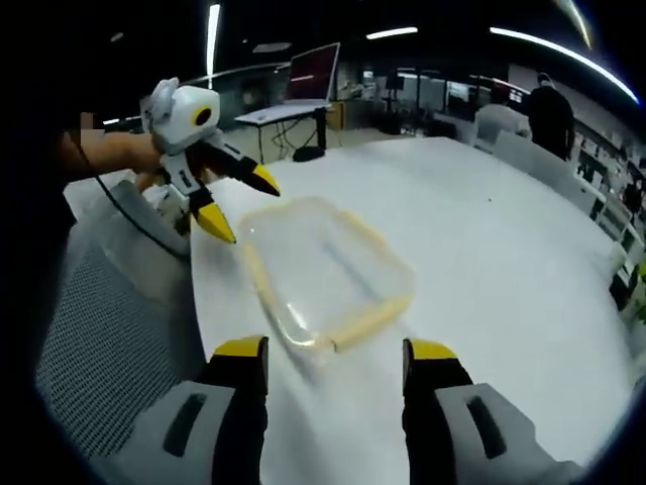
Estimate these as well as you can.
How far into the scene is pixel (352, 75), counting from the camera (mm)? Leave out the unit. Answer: 3884
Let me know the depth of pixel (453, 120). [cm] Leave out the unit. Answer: 325.8
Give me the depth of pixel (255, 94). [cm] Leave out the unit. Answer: 399.0
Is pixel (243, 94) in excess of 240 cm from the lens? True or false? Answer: True
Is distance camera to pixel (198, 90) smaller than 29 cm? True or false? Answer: True
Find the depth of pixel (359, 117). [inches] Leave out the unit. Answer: 169.7
